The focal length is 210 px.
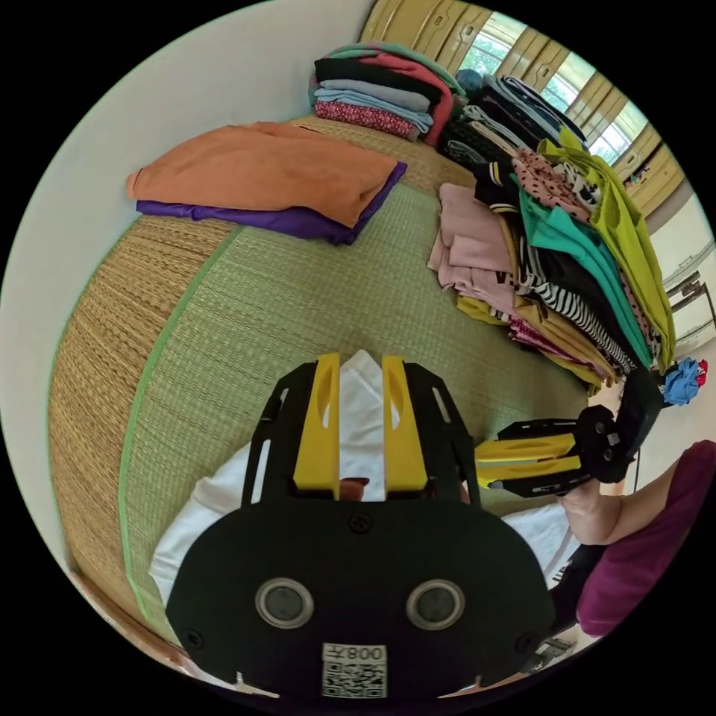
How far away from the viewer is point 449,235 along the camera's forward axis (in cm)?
28.7

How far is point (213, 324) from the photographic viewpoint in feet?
0.680

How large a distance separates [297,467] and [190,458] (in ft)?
0.663

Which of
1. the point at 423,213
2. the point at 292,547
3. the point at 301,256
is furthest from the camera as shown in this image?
the point at 423,213

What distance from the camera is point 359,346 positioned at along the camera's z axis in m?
0.238

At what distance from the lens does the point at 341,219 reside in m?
0.224

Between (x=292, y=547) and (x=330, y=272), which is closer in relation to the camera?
(x=292, y=547)

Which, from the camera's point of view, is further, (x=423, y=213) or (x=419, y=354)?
(x=423, y=213)

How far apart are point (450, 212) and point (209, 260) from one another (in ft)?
1.344

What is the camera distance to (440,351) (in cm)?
25.8

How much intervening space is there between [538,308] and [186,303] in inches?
18.03

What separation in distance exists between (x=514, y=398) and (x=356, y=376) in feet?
0.805

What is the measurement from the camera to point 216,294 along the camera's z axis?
0.708ft

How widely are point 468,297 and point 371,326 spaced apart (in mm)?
151

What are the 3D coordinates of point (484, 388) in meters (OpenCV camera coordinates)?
(0.171, 0.033, 0.259)

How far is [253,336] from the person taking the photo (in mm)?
215

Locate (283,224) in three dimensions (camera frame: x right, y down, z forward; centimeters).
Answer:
(-10.4, -19.1, 23.7)

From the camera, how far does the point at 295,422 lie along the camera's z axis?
0.263 ft

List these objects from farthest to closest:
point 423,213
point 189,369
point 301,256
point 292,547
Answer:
point 423,213, point 301,256, point 189,369, point 292,547

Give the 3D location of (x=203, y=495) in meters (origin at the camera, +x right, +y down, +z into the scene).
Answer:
(-0.163, 0.135, 0.155)

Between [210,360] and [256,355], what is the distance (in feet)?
0.180

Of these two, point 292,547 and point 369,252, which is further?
point 369,252

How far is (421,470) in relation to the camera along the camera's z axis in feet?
0.211
